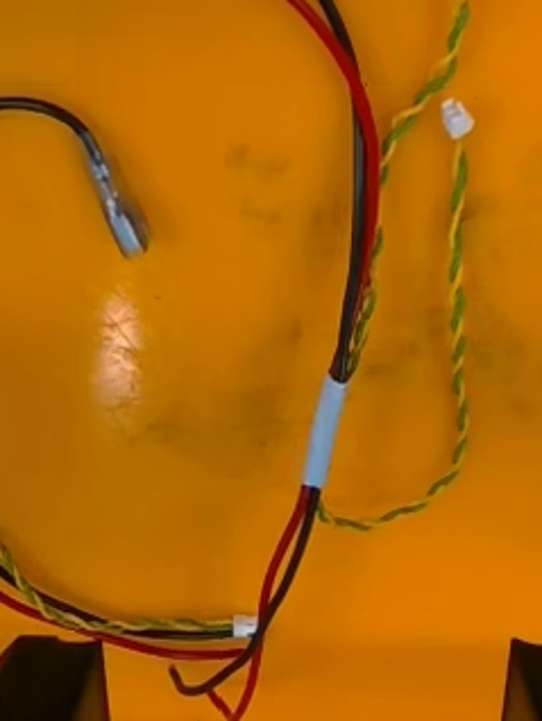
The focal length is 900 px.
Q: which is deeper the spot at pixel (150, 488) or the spot at pixel (53, 128)
Answer in a sentence.
A: The spot at pixel (150, 488) is the more distant one.
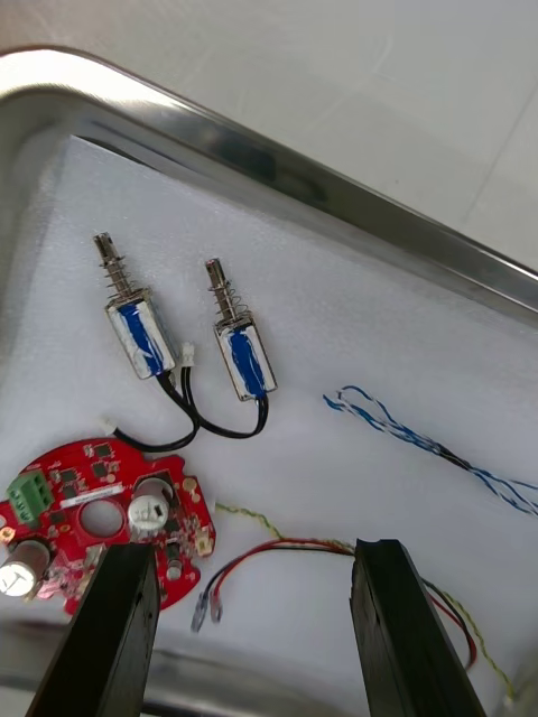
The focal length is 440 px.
Q: which is deeper the spot at pixel (377, 261) or the shiny metal tray near (280, 168)
Answer in a sentence.
A: The spot at pixel (377, 261) is the more distant one.
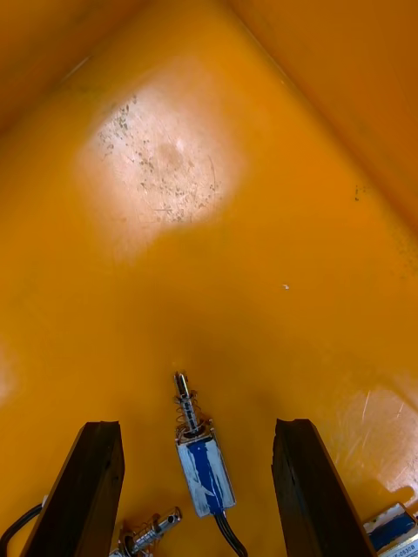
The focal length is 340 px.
Q: which is deeper the spot at pixel (199, 395) or the spot at pixel (333, 53)
Answer in a sentence.
A: The spot at pixel (199, 395) is the more distant one.
